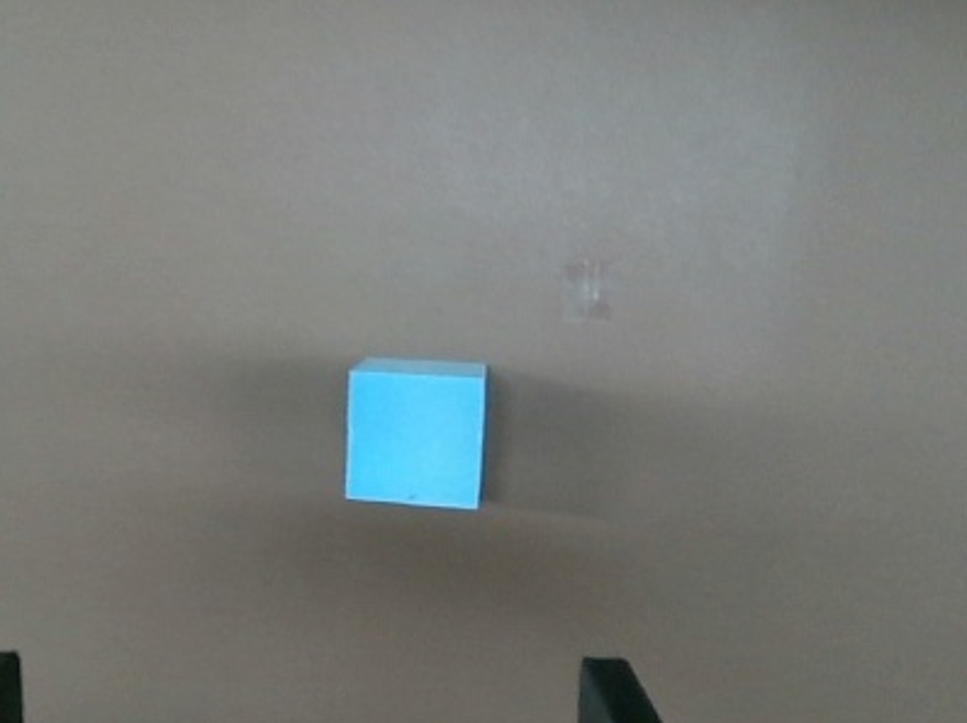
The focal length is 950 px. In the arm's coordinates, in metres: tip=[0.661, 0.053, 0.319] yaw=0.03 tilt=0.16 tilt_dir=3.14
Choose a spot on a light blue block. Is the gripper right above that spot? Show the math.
Light blue block: at (417, 410)
Going straight down, the gripper lands at: (439, 397)
Offset right in the image: about -0.010 m
Offset up in the image: about -0.007 m
Image right, in the arm's axes = (cos(yaw), sin(yaw)) = (cos(0.03), sin(0.03)) = (1.000, 0.030)
Image up, in the arm's axes = (-sin(yaw), cos(yaw)) = (-0.030, 1.000)
Move = offset right * image right + offset up * image up = -0.010 * (1.000, 0.030) + (-0.007) * (-0.030, 1.000) = (-0.010, -0.007) m
Target = tip + move = (0.661, 0.053) + (-0.010, -0.007) = (0.651, 0.046) m
Distance to move = sqrt((-0.010)^2 + (-0.007)^2) = 0.012 m
Lined up (within 0.02 m)? 0.012 < 0.02, so yes
